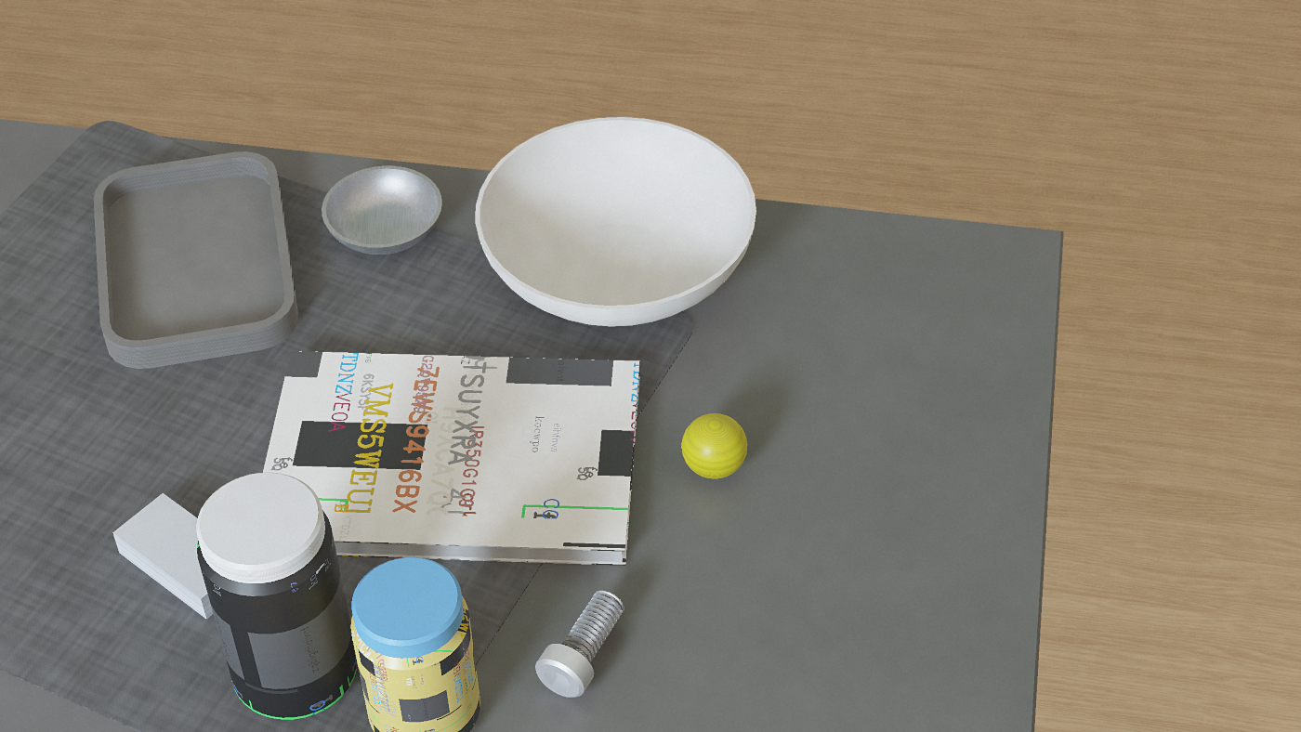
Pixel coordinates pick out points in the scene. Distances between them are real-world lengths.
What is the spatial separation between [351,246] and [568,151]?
16.2cm

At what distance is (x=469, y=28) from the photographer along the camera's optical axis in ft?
8.606

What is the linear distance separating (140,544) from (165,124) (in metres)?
1.354

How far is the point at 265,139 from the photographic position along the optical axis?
2.486m

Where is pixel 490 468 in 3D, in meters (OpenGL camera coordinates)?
(-0.097, -0.062, -1.282)

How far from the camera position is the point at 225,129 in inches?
98.42

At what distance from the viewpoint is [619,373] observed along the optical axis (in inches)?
52.49

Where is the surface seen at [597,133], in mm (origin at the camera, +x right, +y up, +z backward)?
(-36, 159, -1447)

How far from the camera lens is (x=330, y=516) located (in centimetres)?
125.8

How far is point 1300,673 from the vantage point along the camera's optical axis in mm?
1955

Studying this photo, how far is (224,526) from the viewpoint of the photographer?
1.094m

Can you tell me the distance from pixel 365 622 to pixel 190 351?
336mm

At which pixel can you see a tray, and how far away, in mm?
(193,260), 1425 mm

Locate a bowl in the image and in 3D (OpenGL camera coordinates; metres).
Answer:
(615, 219), at (-0.024, 0.100, -1.444)

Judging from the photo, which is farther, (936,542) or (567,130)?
(567,130)

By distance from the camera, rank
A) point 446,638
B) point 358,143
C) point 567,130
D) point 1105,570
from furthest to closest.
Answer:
point 358,143 → point 1105,570 → point 567,130 → point 446,638

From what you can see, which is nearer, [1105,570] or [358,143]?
[1105,570]

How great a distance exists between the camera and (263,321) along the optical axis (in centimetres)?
136.1

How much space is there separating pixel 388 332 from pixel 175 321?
14.1 cm
